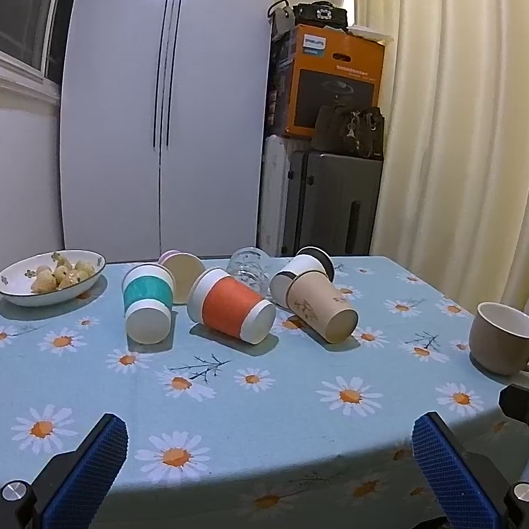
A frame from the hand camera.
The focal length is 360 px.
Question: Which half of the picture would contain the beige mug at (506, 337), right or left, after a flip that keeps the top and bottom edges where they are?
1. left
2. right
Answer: 1

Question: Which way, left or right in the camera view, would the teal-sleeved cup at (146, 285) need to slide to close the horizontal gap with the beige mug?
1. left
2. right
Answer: 2

